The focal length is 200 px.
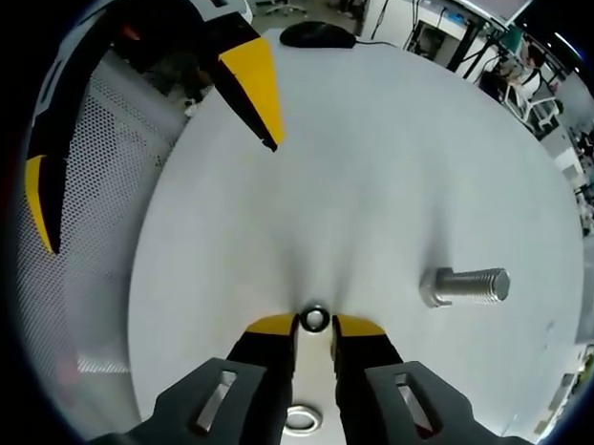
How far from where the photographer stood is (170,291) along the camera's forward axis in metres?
0.126

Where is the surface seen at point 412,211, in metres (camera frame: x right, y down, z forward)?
(0.089, -0.009, 0.140)

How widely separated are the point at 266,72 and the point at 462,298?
0.501 feet

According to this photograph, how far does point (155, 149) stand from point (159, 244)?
0.094 meters

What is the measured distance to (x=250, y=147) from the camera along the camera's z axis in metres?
0.158

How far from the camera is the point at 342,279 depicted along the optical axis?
12.7 centimetres

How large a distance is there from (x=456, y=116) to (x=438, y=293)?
0.230 metres

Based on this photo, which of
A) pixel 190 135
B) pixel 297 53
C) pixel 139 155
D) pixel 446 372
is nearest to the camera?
pixel 446 372

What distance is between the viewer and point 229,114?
6.75 inches

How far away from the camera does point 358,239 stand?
0.442 ft

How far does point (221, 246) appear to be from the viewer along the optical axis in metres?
0.135

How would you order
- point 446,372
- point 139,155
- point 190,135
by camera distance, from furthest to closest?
point 190,135, point 139,155, point 446,372

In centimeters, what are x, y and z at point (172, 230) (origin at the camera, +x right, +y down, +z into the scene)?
(-9.9, 0.6, 14.0)

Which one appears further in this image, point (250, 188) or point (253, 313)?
point (250, 188)

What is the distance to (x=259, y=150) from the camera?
6.16 inches

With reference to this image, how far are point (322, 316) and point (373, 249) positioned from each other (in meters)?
0.057

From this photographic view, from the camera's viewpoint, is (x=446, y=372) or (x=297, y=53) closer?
(x=446, y=372)

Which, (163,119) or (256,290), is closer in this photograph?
(256,290)

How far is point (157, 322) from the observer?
0.389ft

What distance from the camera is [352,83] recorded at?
0.184 m

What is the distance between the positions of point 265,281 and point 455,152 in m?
0.223

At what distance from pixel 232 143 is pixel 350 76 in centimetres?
15.9

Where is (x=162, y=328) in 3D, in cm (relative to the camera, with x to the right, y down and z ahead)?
(-10.7, 8.1, 11.7)
